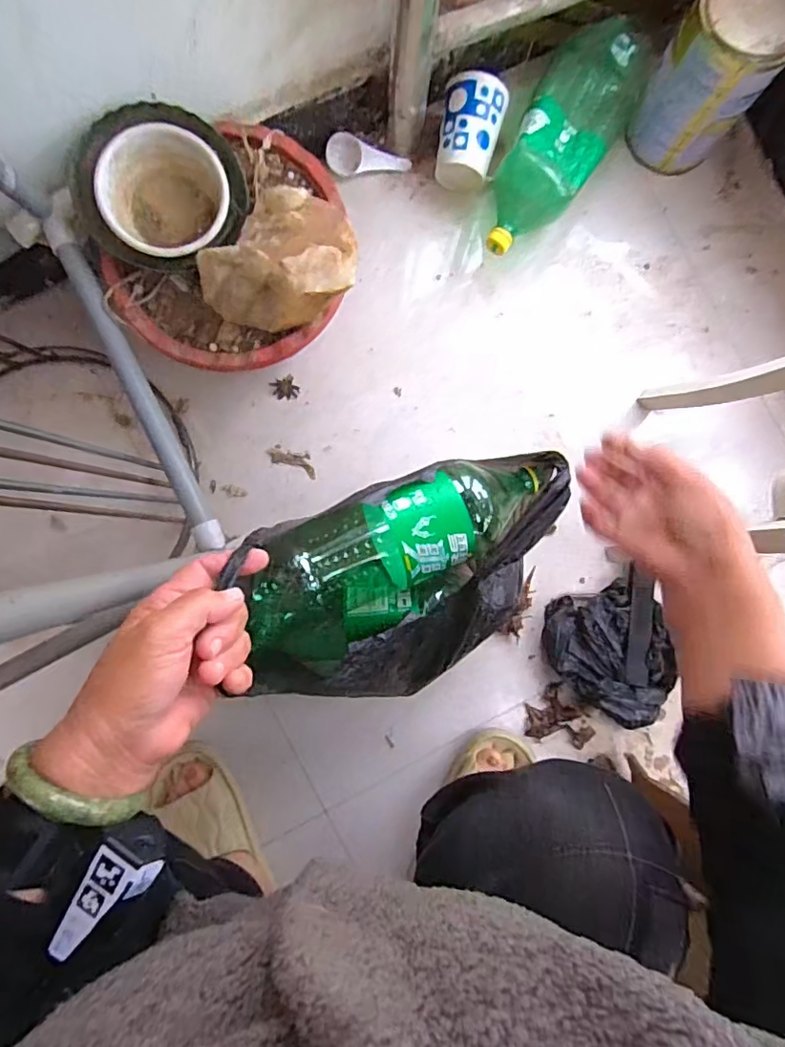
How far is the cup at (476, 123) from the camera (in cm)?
70.4
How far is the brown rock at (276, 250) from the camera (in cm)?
52.6
